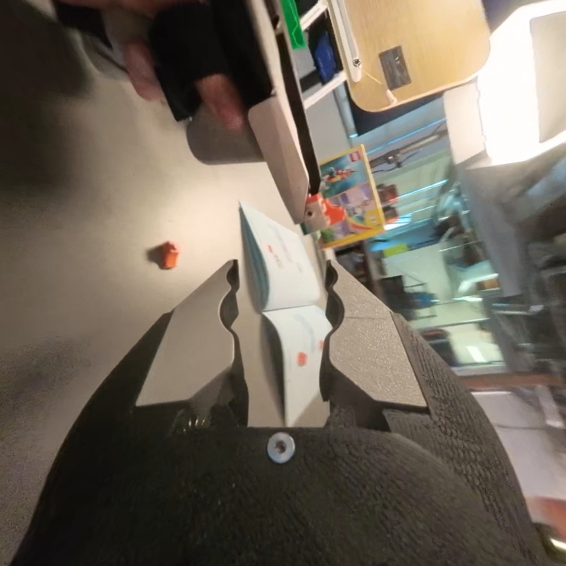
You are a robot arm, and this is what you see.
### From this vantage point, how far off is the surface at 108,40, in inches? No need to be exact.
5 inches.

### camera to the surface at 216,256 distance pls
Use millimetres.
210 millimetres.

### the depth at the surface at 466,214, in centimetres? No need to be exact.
498 centimetres.

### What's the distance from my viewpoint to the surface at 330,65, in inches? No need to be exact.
56 inches.

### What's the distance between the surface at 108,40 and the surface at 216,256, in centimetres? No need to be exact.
14 centimetres.

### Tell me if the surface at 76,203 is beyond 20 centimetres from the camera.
No.

